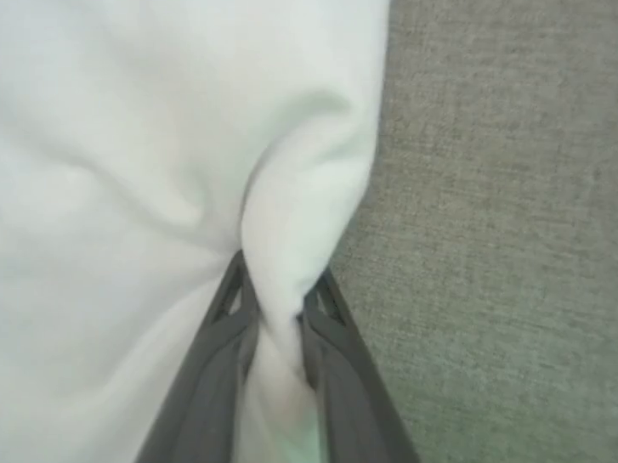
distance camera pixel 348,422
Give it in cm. Somewhere near 6 cm.
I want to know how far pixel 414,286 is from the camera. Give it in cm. I'd estimate 10 cm.
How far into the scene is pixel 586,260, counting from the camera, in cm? 10 cm or so.
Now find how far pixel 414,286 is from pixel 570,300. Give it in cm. 3 cm or so.
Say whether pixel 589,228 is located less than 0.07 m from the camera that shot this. No
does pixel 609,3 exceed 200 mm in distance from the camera No
